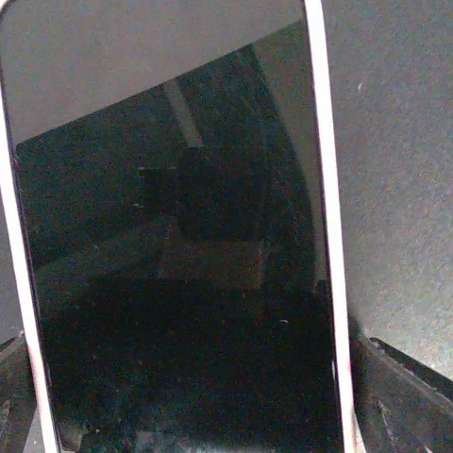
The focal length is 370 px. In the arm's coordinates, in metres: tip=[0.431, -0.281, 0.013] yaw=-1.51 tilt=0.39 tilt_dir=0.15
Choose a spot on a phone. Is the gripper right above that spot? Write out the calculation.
Phone: pixel (162, 129)
Spot straight below the gripper: (194, 357)
Error right in the image: about -0.008 m
Error up in the image: about 0.058 m
Image right, in the arm's axes = (cos(yaw), sin(yaw)) = (cos(-1.51), sin(-1.51)) = (0.061, -0.998)
Image up, in the arm's axes = (-sin(yaw), cos(yaw)) = (0.998, 0.061)
Move = error right * image right + error up * image up = -0.008 * (0.061, -0.998) + 0.058 * (0.998, 0.061) = (0.057, 0.012) m
New position = tip + move = (0.431, -0.281) + (0.057, 0.012) = (0.488, -0.269) m
Length of the move = sqrt(0.057^2 + 0.012^2) = 0.058 m
Lined up (within 0.02 m)? 0.058 >= 0.02, so no
